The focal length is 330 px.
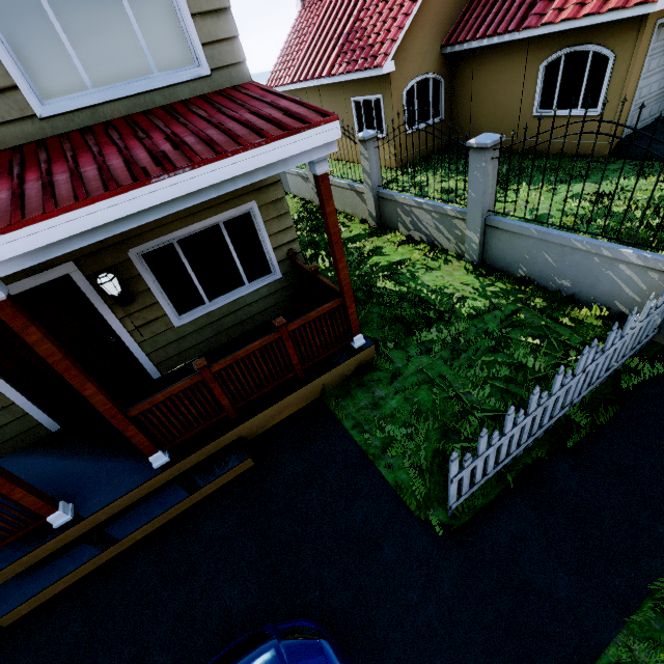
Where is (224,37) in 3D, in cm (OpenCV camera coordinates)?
(-134, -366, 413)

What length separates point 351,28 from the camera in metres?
12.9

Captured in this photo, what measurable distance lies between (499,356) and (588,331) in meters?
1.41

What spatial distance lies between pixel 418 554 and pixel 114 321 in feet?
16.6

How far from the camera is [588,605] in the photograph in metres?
2.87

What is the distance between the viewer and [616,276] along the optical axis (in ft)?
16.1

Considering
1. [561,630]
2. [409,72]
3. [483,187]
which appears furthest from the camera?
[409,72]

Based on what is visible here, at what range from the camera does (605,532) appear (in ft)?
10.6

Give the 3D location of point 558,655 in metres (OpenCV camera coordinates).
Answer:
(1.84, 2.62, 2.69)

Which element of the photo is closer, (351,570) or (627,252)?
(351,570)

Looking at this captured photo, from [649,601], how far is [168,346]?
6455 millimetres

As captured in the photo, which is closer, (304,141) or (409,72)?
(304,141)

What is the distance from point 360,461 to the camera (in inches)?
167

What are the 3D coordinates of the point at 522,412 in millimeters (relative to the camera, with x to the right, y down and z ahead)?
(1888, 798, 3293)

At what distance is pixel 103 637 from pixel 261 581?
1.67m

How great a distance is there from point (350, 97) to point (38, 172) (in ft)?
44.9

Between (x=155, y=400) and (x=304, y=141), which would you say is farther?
(x=155, y=400)

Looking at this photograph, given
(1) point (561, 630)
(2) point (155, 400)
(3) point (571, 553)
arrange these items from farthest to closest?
(2) point (155, 400)
(3) point (571, 553)
(1) point (561, 630)

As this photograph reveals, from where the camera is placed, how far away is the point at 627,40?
27.3 ft

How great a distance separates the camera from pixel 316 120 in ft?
10.6

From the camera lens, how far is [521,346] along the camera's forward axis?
5.14 metres

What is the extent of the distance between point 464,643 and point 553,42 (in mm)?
13913

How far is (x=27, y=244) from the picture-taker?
253cm
